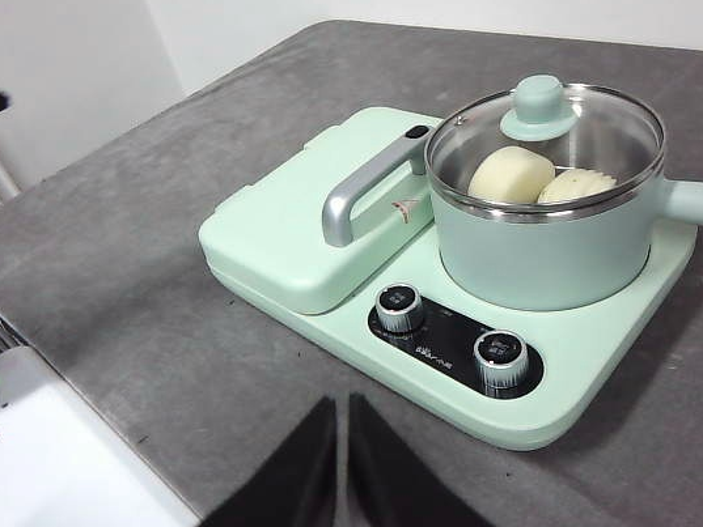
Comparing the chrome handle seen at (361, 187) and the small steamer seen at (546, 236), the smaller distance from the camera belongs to the small steamer.
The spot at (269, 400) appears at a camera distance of forty-seven centimetres.
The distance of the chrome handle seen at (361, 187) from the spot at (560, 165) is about fifteen centimetres.
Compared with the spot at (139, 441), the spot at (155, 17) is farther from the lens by one hundred nine centimetres.
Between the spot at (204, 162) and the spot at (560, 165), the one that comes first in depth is the spot at (560, 165).
